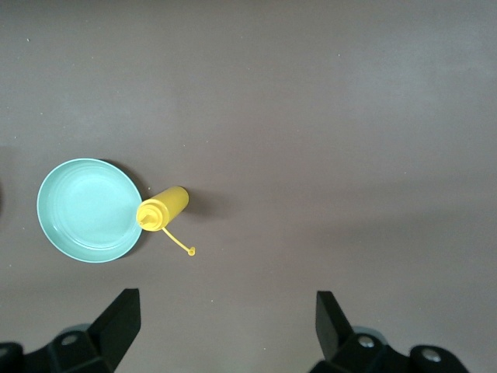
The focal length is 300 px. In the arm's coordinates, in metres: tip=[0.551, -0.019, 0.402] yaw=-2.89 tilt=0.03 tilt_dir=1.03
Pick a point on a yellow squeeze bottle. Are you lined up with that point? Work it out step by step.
Yellow squeeze bottle: at (158, 210)
Where the gripper would land: (247, 190)
Gap right in the image: about -0.122 m
Gap up in the image: about -0.005 m
Image right, in the arm's axes = (cos(yaw), sin(yaw)) = (cos(-2.89), sin(-2.89)) = (-0.969, -0.249)
Image up, in the arm's axes = (-sin(yaw), cos(yaw)) = (0.249, -0.969)
Move = gap right * image right + gap up * image up = -0.122 * (-0.969, -0.249) + (-0.005) * (0.249, -0.969) = (0.117, 0.035) m
Target = tip + move = (0.551, -0.019) + (0.117, 0.035) = (0.668, 0.016) m
Length of the move = sqrt(0.117^2 + 0.035^2) = 0.122 m
Lined up (within 0.02 m)? 0.122 >= 0.02, so no
